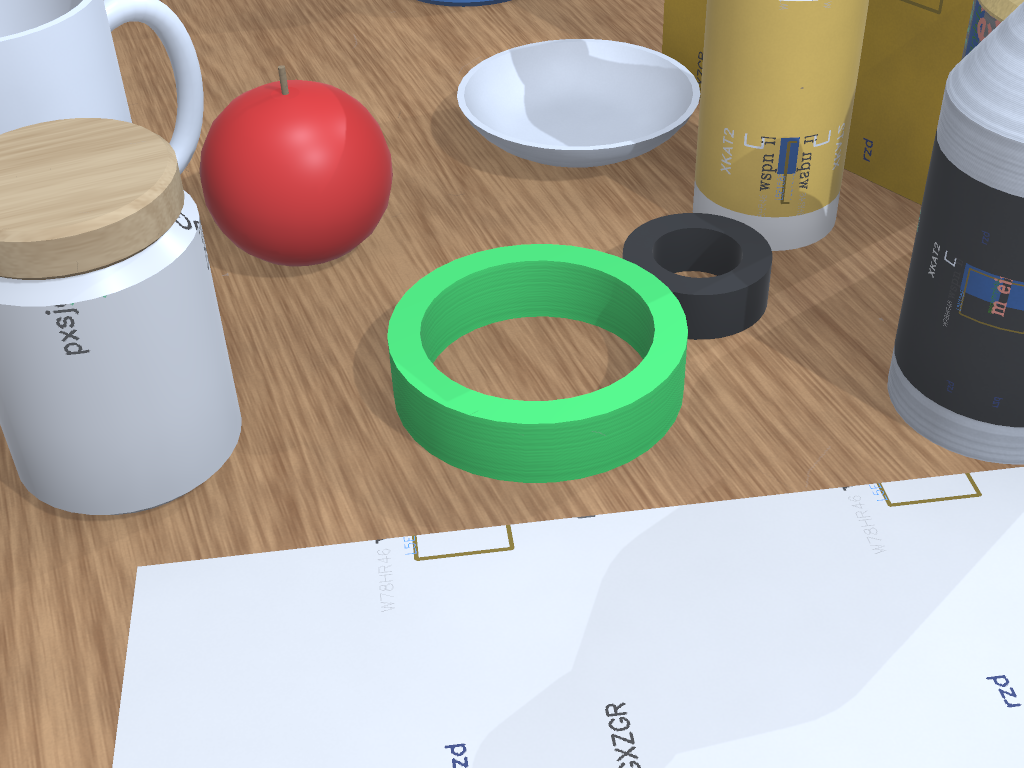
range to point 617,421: 394 mm
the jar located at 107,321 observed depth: 347 mm
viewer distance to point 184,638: 358 mm
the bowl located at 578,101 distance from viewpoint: 588 mm
